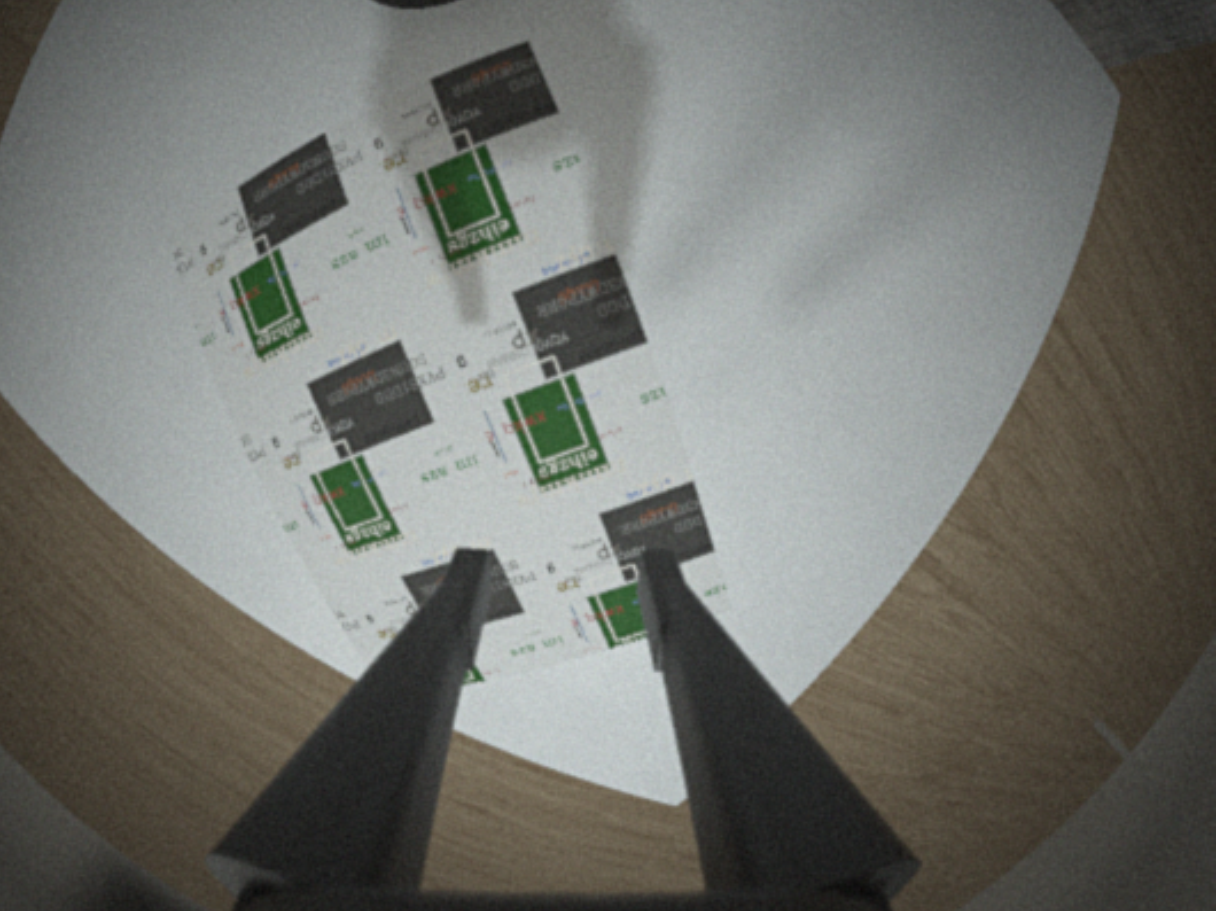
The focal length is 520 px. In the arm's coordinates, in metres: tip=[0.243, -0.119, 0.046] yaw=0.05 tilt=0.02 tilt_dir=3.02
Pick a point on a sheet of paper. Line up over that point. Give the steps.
Sheet of paper: pixel (448, 370)
Going straight down, the gripper lands at: (569, 466)
Error right in the image ≈ -0.055 m
Error up in the image ≈ 0.044 m
Image right, in the arm's axes = (cos(yaw), sin(yaw)) = (cos(0.05), sin(0.05)) = (0.999, 0.050)
Image up, in the arm's axes = (-sin(yaw), cos(yaw)) = (-0.050, 0.999)
Move = error right · image right + error up · image up = -0.055 · (0.999, 0.050) + 0.044 · (-0.050, 0.999) = (-0.057, 0.041) m
Goal = tip + move = (0.243, -0.119) + (-0.057, 0.041) = (0.186, -0.078) m
Length of the move = √((-0.057)² + 0.041²) = 0.070 m
Lined up before moving (within 0.02 m)? 0.070 ≥ 0.02, so no
